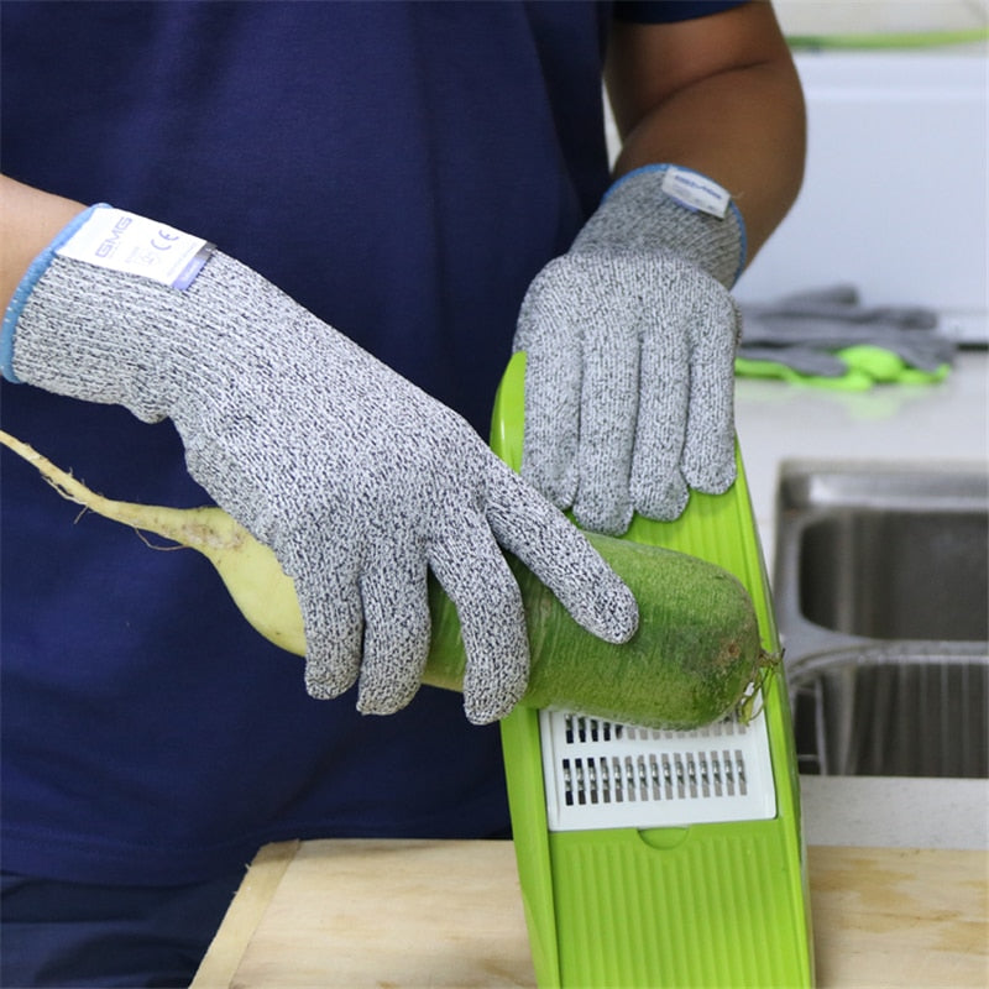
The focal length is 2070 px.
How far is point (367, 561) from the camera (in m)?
0.813
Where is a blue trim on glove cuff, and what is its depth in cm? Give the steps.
Pixel: (691, 209)
Endpoints: (633, 168), (748, 247)
Size in the image = sqrt((748 - 633)^2 + (247 - 168)^2) = 140 px
Actual size ≈ 7.2 cm
Depth = focal length * actual size / size in the image = 2070 * 7.2 / 140 = 106.5 cm
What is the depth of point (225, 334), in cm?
82.6
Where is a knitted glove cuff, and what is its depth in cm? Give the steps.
Pixel: (669, 221)
Endpoints: (598, 208), (744, 236)
Size in the image = sqrt((744 - 598)^2 + (236 - 208)^2) = 149 px
Actual size ≈ 7.3 cm
Depth = focal length * actual size / size in the image = 2070 * 7.3 / 149 = 101.4 cm
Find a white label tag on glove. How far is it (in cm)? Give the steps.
Pixel: (137, 247)
Endpoints: (73, 234), (205, 262)
Size in the image = sqrt((205 - 73)^2 + (262 - 234)^2) = 135 px
Actual size ≈ 5.5 cm
Depth = focal length * actual size / size in the image = 2070 * 5.5 / 135 = 84.3 cm
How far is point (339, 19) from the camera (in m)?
0.977
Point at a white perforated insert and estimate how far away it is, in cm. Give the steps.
Pixel: (653, 773)
Endpoints: (544, 770), (772, 775)
Size in the image = sqrt((772 - 544)^2 + (775 - 770)^2) = 228 px
Actual size ≈ 9.8 cm
Depth = focal length * actual size / size in the image = 2070 * 9.8 / 228 = 89.0 cm
